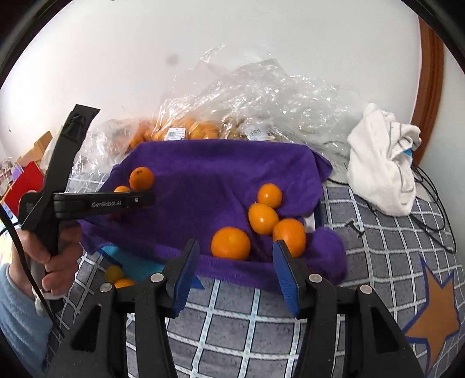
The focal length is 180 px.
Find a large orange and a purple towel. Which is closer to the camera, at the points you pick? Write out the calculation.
Large orange: at (230, 242), depth ≈ 17.0 cm
Purple towel: at (207, 183), depth ≈ 26.9 cm
Compare the depths: 17.0 < 26.9
Closer: large orange
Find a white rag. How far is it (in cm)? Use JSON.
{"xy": [380, 175], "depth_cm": 18.2}
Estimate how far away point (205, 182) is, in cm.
27.0
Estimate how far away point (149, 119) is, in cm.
42.0
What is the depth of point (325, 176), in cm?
26.0
